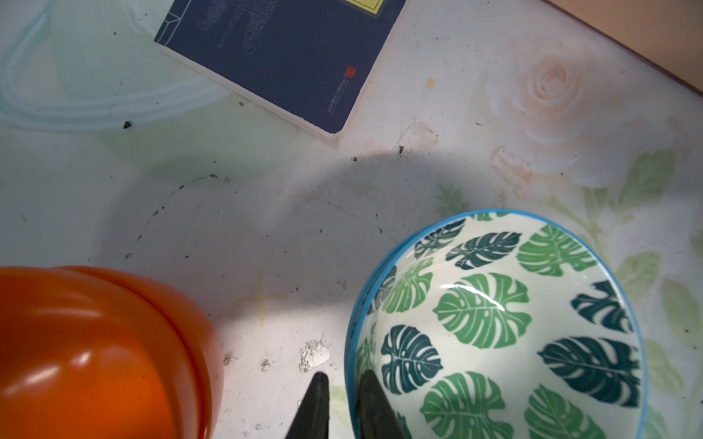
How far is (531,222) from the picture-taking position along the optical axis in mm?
105

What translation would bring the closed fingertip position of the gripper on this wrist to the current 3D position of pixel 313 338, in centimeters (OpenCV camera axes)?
(-2.1, 1.4, 6.1)

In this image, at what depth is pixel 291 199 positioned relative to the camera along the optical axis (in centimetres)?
15.7

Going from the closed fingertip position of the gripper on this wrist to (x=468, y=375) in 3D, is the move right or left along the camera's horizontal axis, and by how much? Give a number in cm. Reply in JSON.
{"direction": "right", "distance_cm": 6.8}

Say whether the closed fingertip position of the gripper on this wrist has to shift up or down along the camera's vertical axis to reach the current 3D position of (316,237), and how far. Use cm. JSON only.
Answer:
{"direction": "up", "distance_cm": 4.6}

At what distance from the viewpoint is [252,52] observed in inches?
5.72

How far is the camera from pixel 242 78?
144mm

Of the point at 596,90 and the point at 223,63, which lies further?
the point at 596,90

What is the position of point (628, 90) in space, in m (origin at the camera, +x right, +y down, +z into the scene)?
(0.199, -0.092, 0.173)

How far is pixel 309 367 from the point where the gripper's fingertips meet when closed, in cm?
7.2

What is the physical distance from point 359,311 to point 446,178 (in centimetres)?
11.3

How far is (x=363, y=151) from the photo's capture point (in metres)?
0.161

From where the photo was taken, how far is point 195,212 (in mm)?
154

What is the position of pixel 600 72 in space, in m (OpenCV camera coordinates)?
(0.178, -0.103, 0.172)

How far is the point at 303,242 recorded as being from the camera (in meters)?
0.157

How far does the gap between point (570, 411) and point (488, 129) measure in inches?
6.01

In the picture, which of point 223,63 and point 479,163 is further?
point 479,163

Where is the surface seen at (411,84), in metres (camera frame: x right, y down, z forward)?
(0.044, -0.091, 0.164)

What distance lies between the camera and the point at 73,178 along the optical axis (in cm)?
15.0

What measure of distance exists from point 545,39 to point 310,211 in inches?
7.74

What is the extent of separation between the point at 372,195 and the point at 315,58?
0.277 feet

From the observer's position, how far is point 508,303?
0.434 ft

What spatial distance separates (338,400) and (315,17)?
0.730ft

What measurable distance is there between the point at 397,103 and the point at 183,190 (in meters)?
0.147
